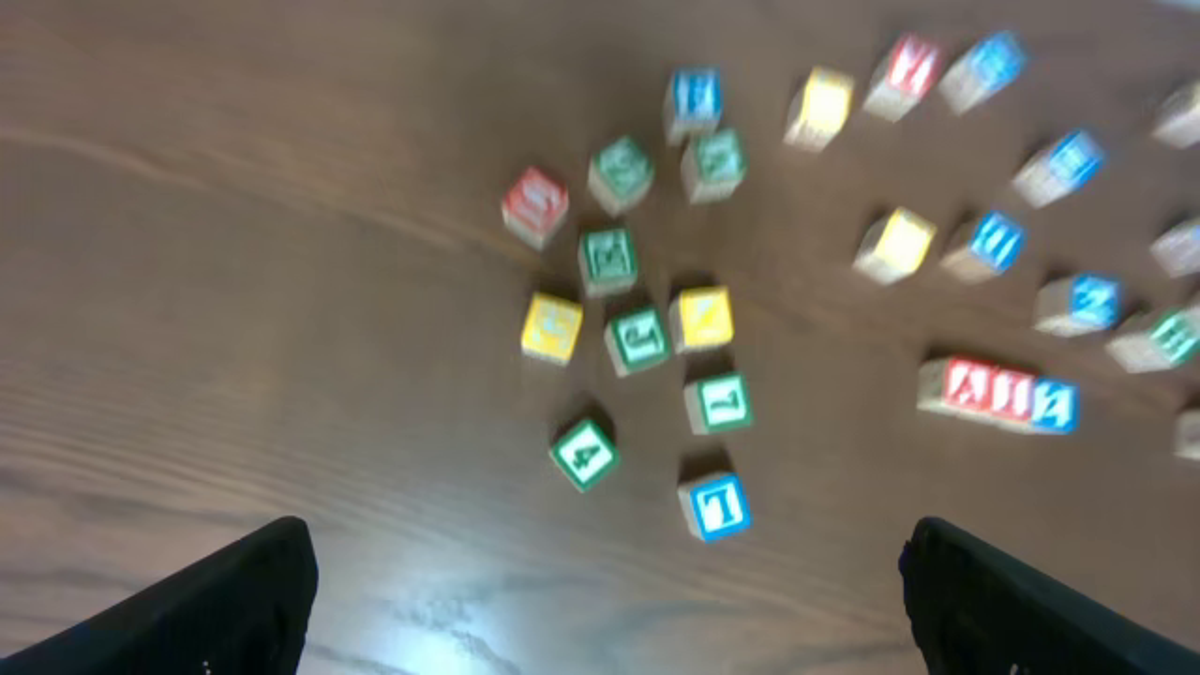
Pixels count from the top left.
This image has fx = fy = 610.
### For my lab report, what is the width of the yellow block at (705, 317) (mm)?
31 millimeters

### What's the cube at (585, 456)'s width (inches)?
1.2 inches

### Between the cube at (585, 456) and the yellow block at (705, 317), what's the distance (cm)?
10.9 centimeters

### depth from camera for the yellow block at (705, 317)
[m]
0.369 meters

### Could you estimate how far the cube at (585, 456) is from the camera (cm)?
34.8 centimeters

